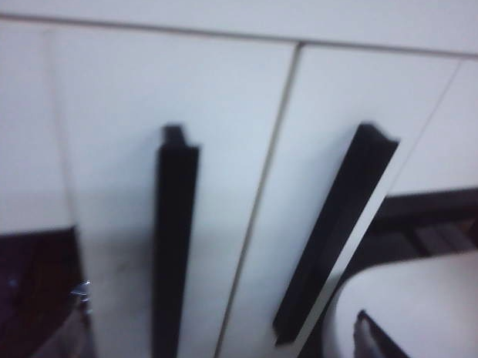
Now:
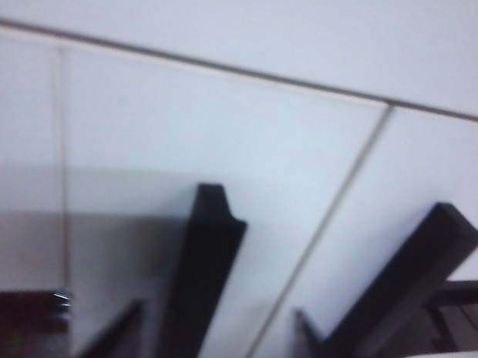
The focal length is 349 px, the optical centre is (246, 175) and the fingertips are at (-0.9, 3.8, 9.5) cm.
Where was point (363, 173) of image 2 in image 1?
[291, 105]
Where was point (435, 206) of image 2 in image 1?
[359, 127]
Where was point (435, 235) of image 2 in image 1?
[362, 150]
